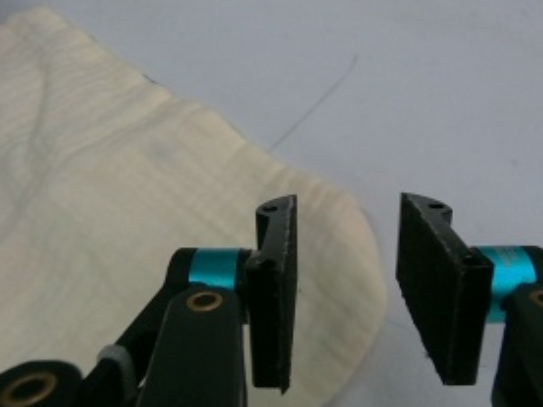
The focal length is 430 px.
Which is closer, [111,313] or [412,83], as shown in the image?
[111,313]

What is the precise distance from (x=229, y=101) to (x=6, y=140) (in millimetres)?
114

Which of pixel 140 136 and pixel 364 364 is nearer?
pixel 364 364

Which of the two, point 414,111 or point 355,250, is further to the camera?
point 414,111

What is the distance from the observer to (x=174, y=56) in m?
0.235

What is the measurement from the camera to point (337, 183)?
17.3 cm

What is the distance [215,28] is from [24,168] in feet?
0.396

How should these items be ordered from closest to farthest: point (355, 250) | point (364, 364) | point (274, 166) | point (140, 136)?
point (364, 364)
point (355, 250)
point (274, 166)
point (140, 136)

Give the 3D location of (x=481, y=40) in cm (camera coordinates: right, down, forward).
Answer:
(10.1, -7.9, 19.9)

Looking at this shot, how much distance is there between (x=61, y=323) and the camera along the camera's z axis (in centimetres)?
16.4

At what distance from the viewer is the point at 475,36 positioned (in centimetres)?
20.2

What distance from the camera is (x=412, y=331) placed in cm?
13.7

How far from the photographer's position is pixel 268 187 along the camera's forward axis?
0.584ft

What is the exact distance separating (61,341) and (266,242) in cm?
11.7

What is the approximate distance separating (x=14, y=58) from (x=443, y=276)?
276 millimetres

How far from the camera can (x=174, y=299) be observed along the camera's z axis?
2.76 inches

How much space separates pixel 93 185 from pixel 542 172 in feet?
0.616

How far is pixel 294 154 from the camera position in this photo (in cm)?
18.4

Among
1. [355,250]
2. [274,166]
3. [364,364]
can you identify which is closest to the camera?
[364,364]

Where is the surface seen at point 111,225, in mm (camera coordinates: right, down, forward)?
(-66, 9, 183)

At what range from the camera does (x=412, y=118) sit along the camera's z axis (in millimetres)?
182

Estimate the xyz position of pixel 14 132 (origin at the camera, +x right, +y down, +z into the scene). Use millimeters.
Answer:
(-129, -35, 226)

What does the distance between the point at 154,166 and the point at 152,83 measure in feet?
0.179
